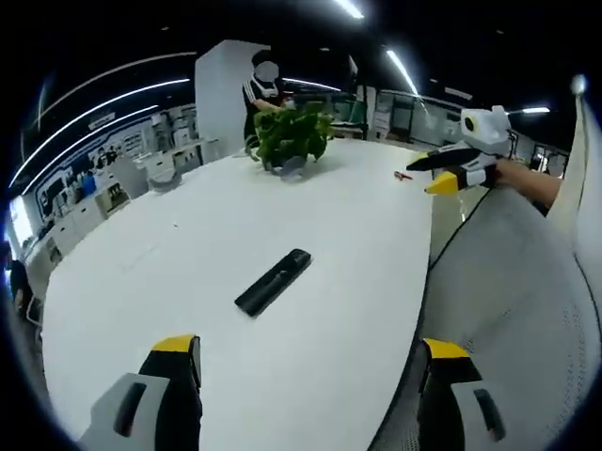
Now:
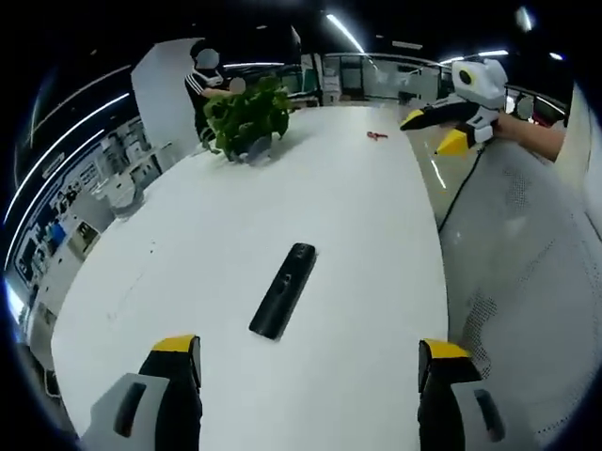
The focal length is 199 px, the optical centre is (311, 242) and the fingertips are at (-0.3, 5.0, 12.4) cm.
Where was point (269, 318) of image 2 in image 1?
[253, 300]
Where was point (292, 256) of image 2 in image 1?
[289, 257]
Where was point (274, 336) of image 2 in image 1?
[253, 314]
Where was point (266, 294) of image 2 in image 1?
[257, 281]
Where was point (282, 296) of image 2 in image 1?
[269, 286]
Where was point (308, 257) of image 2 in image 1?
[303, 262]
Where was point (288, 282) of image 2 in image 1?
[280, 276]
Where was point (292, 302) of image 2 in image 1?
[276, 291]
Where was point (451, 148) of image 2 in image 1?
[443, 189]
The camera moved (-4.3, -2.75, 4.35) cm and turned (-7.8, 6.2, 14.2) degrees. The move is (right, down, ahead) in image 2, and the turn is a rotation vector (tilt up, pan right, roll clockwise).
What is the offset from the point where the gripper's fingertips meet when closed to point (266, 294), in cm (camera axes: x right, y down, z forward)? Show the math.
Same point in image 1: (257, 281)
Lens distortion: small
With the camera's turn undone = (257, 281) rotated by (7.8, -6.2, -14.2) degrees = (243, 269)
Disparity in y = 269 - 294 = -25 px
Pixels from centre = 269 - 242 = 27 px
Depth = (focal length × move down - pixels from centre × move ahead) / disparity = (199 × (-2.75) - 27 × 4.35) / (-25) = (-547.25 - 117.45) / (-25) = -664.7 / (-25) = 26.6 cm
Right of the camera ≈ -6.2 cm
Down from the camera ≈ 7.3 cm
Offset = (right, down, depth) - fingertips = (-6.2, 7.3, 26.6) - (-0.3, 5.0, 12.4) = (-5.9, 2.3, 14.2) cm
Is that point where the fingertips would close? no
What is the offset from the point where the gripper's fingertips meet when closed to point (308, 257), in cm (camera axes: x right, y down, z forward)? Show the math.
Same point in image 1: (303, 262)
Lens distortion: small
With the camera's turn undone = (303, 262) rotated by (7.8, -6.2, -14.2) degrees = (283, 239)
Disparity in x = 283 - 308 = -25 px
Pixels from centre = 283 - 311 = -28 px
Depth = (focal length × move right - pixels from centre × move ahead) / disparity = (199 × (-4.3) - (-28) × 4.35) / (-25) = (-855.7 - (-121.8)) / (-25) = -733.9 / (-25) = 29.4 cm
Right of the camera ≈ -0.3 cm
Down from the camera ≈ 2.3 cm
Offset = (right, down, depth) - fingertips = (-0.3, 2.3, 29.4) - (-0.3, 5.0, 12.4) = (0.0, -2.7, 17.0) cm
Is that point where the fingertips would close? no
